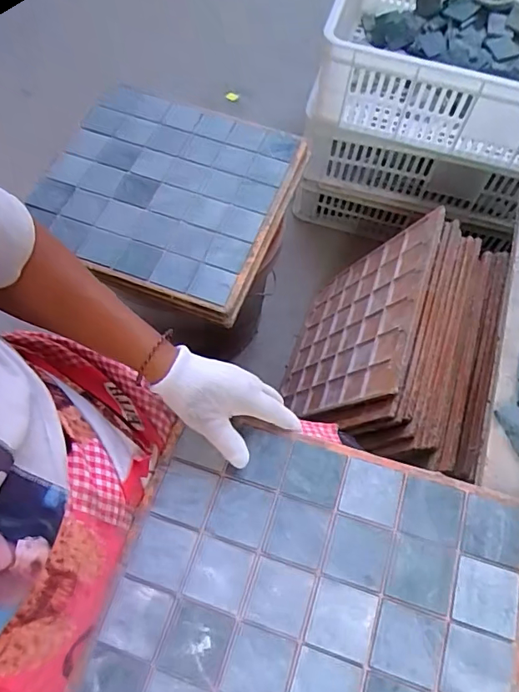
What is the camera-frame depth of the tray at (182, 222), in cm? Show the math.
Edges: (38, 181), (259, 269)
Physical span across the line of sight ≈ 32.5 cm
Span in pixels = √((259 − 38)² + (269 − 181)²) = 238 px
Focal length ≈ 510 px
Distance from the camera = focal length × physical span ÷ span in pixels = 510 × 32.5 ÷ 238 = 69.6 cm
